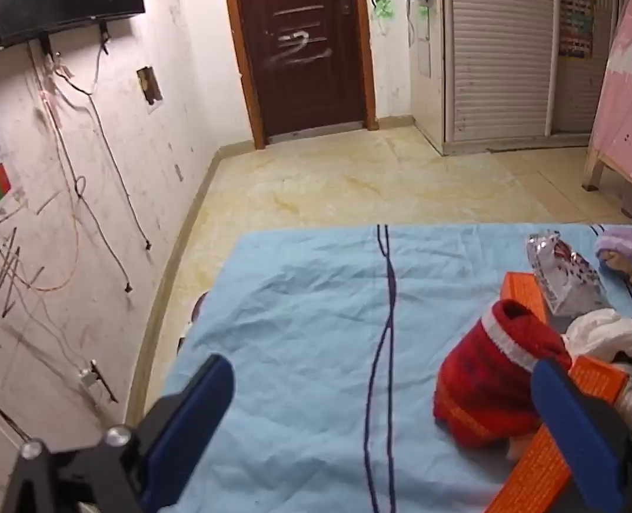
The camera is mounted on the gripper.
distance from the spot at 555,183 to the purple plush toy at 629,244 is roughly 71.7 in
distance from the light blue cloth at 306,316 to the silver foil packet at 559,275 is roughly 6.9 in
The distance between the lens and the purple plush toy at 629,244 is 7.8 in.
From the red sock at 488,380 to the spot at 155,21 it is 80.8 in.
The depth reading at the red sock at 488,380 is 5.6 in.
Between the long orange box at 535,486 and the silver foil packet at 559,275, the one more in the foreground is the long orange box.
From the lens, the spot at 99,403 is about 32.1 in away.
